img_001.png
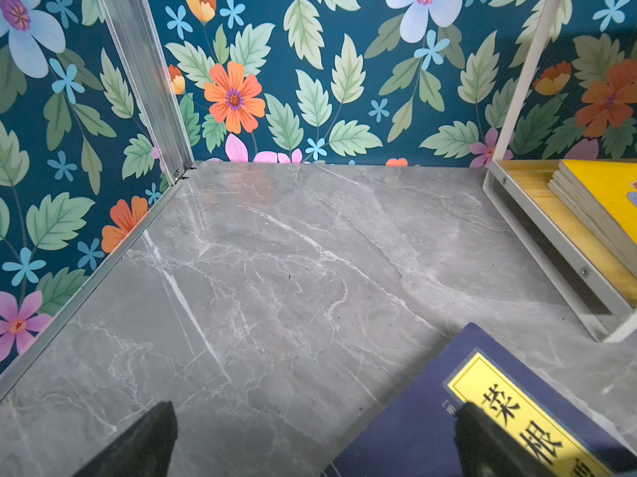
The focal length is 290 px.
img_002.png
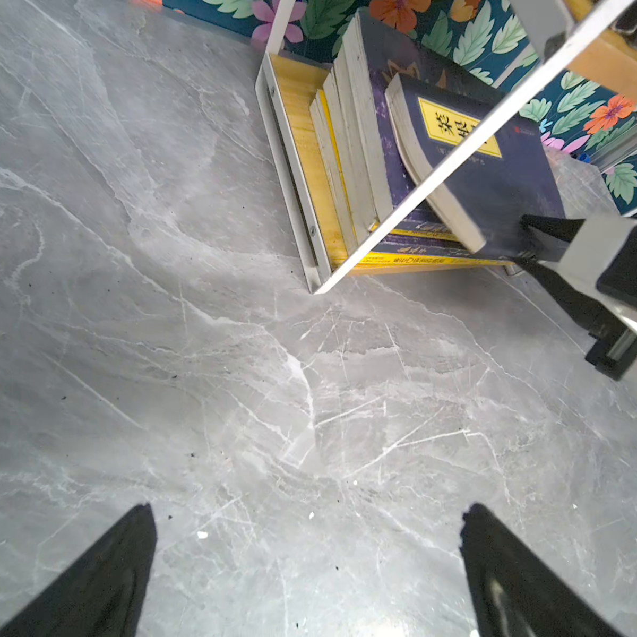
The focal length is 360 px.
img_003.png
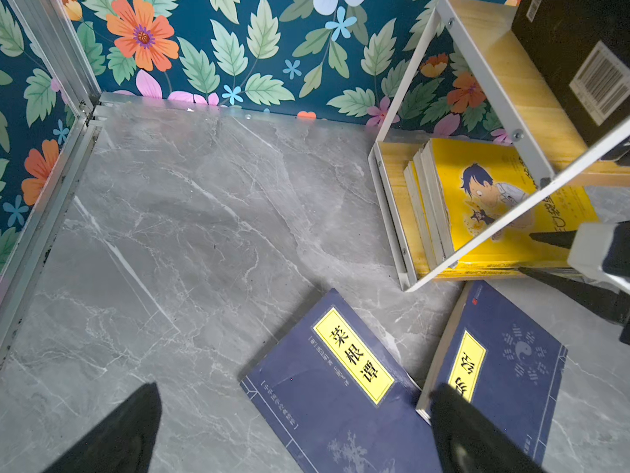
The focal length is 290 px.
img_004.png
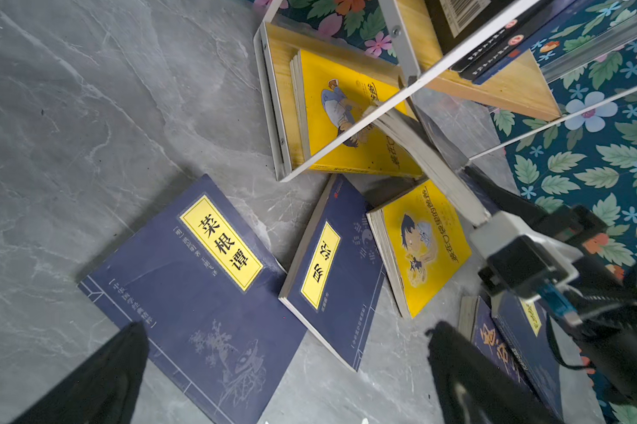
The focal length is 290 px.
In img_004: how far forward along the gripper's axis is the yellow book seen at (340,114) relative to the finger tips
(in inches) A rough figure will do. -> 12 inches
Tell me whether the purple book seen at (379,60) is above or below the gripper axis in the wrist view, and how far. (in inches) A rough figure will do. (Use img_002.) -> up by 5 inches
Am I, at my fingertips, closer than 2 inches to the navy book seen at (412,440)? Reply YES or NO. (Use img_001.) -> NO
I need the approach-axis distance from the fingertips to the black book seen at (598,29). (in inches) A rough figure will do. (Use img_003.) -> 6 inches
